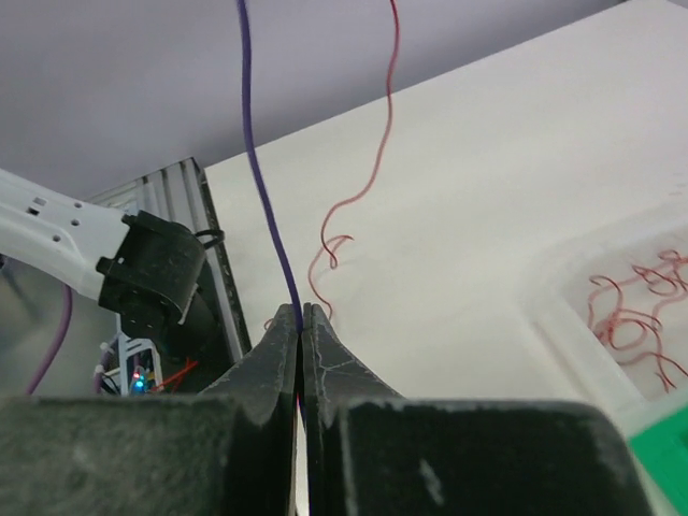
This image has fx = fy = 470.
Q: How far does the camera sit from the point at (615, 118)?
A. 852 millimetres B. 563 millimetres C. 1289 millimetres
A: B
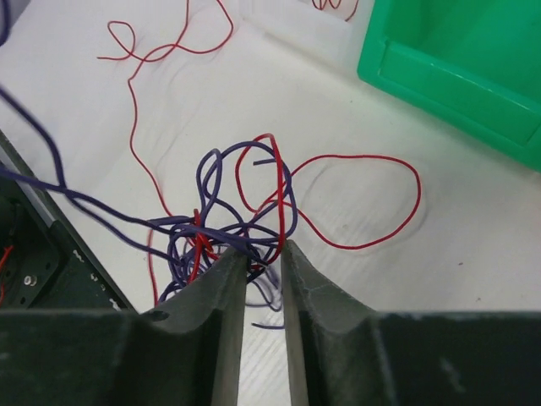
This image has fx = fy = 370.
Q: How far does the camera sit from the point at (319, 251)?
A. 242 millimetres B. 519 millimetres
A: A
